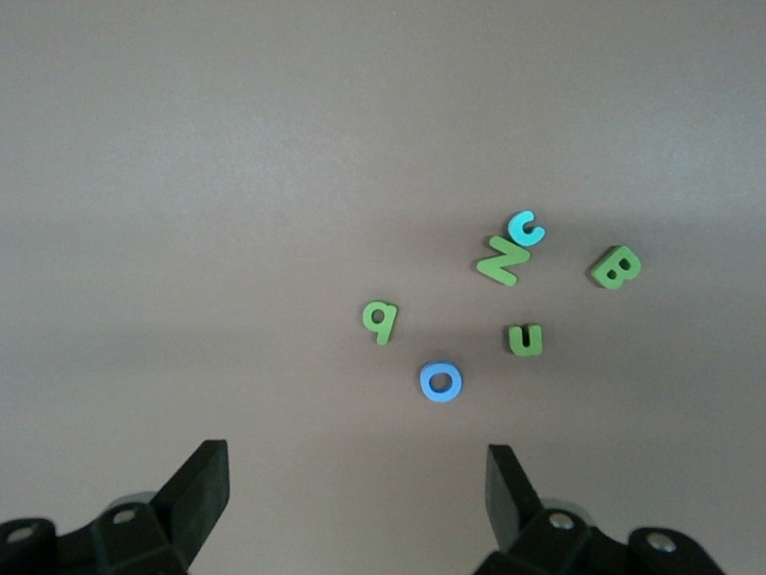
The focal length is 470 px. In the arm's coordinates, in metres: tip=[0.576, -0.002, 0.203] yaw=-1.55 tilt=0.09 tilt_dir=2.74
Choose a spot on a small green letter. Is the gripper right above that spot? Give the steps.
Small green letter: at (381, 326)
Where the gripper would land: (382, 330)
Gap right in the picture ≈ -0.001 m
Gap up in the picture ≈ 0.003 m
Picture right, in the arm's axes = (cos(yaw), sin(yaw)) = (cos(-1.55), sin(-1.55)) = (0.021, -1.000)
Picture up, in the arm's axes = (-sin(yaw), cos(yaw)) = (1.000, 0.021)
Move = gap right · picture right + gap up · picture up = -0.001 · (0.021, -1.000) + 0.003 · (1.000, 0.021) = (0.003, 0.001) m
New position = tip + move = (0.576, -0.002) + (0.003, 0.001) = (0.579, -0.001) m
Distance to move = √(0.003² + 0.001²) = 0.003 m
Lined up (within 0.02 m)? 0.003 < 0.02, so yes
